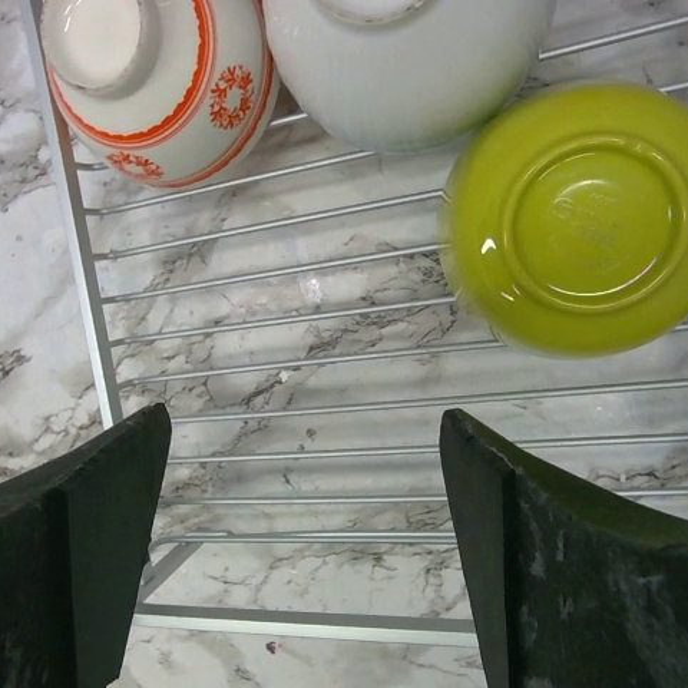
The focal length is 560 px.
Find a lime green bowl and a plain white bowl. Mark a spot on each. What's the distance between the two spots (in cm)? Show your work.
Lime green bowl: at (592, 215), depth ≈ 18.6 cm
Plain white bowl: at (406, 58), depth ≈ 19.0 cm
Offset across the image ≈ 8.2 cm
Depth offset = 19.0 - 18.6 = 0.4 cm
Straight-line distance = √(offset across the image² + depth offset²) = √(8.2² + 0.4²) = 8.2 cm
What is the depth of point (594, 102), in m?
0.186
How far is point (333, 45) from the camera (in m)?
0.195
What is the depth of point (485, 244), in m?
0.201
